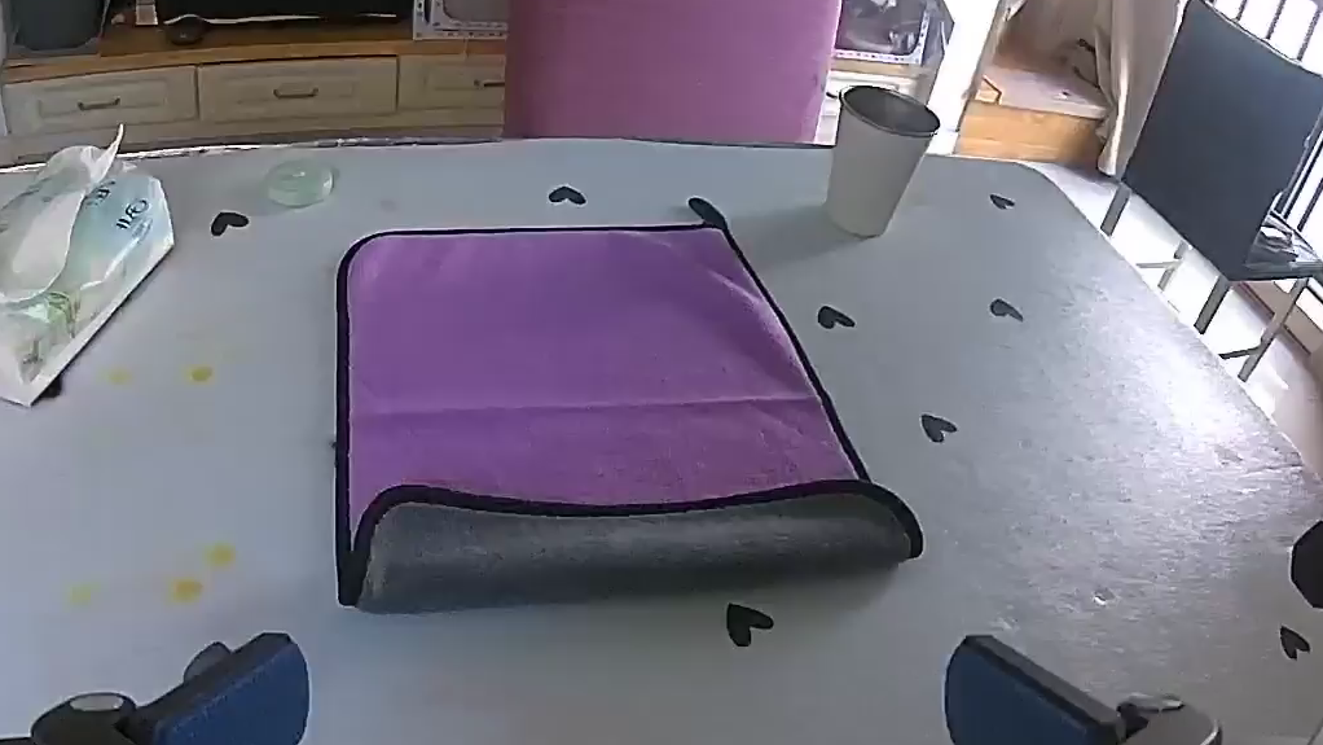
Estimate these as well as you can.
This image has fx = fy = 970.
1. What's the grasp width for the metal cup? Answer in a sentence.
For the metal cup, the width is 67 mm.
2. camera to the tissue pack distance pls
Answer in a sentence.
From the lens, the tissue pack is about 482 mm away.
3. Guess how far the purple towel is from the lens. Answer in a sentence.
Relative to the camera, the purple towel sits at a depth of 588 mm.
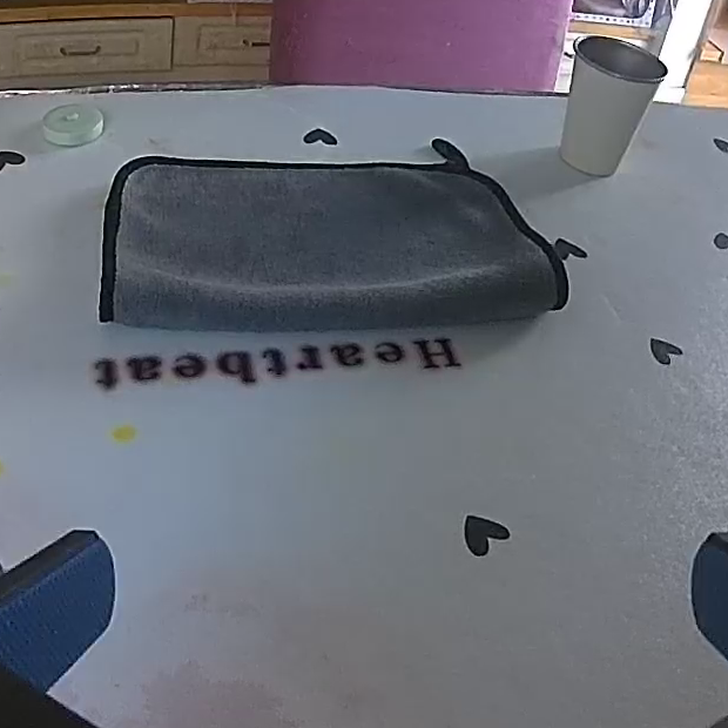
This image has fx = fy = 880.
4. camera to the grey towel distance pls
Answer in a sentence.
From the lens, the grey towel is about 598 mm away.
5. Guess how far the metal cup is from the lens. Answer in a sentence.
Relative to the camera, the metal cup sits at a depth of 707 mm.
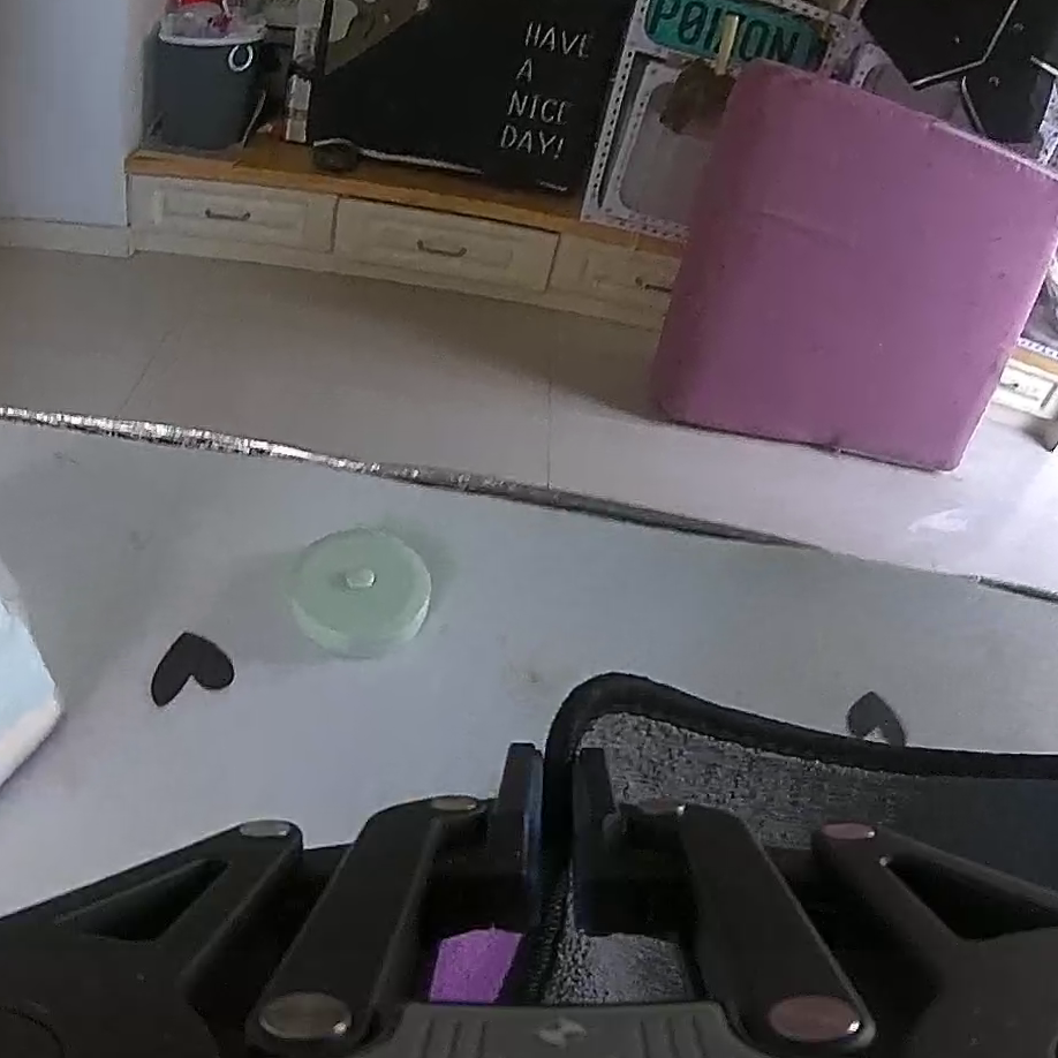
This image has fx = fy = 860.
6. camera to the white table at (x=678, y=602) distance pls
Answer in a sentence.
From the lens, the white table is about 348 mm away.
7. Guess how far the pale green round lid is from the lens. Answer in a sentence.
Relative to the camera, the pale green round lid sits at a depth of 300 mm.
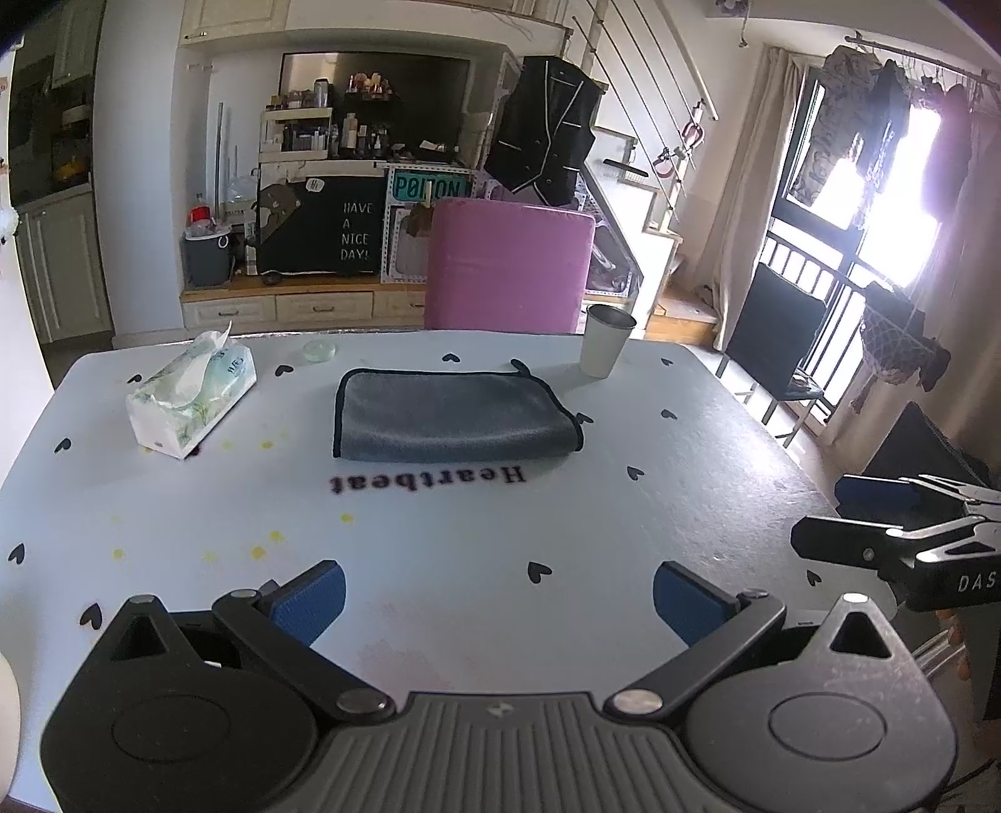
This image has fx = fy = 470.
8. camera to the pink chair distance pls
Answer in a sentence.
From the lens, the pink chair is about 1976 mm away.
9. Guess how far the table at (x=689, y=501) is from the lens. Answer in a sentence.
Relative to the camera, the table sits at a depth of 567 mm.
